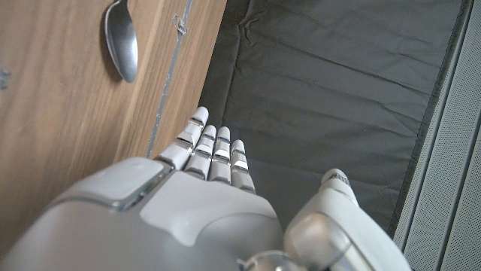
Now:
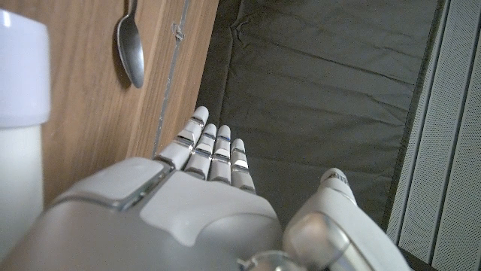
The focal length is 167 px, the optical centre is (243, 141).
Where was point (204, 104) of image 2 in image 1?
[205, 104]
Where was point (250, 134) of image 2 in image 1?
[253, 136]
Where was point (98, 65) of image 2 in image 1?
[81, 54]
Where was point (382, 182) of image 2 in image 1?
[389, 195]
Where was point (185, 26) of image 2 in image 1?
[189, 20]
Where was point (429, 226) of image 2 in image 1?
[436, 243]
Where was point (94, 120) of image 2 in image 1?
[75, 115]
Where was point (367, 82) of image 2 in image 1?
[379, 89]
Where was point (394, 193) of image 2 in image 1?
[402, 207]
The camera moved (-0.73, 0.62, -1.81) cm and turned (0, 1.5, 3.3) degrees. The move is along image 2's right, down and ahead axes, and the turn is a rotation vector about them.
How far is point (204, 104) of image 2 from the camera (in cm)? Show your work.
Same point in image 1: (205, 104)
Lens distortion: small
Corrected for the turn = (205, 104) rotated by (0, -1.5, -3.3) degrees = (198, 106)
Shift in x = 198 − 204 = -6 px, too small to triangulate
Depth by eye ≈ 56.8 cm
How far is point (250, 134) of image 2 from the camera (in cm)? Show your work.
Same point in image 1: (253, 136)
Lens distortion: small
Corrected for the turn = (253, 136) rotated by (0, -1.5, -3.3) degrees = (248, 136)
Shift in x = 248 − 250 = -2 px, too small to triangulate
Depth by eye ≈ 59.9 cm
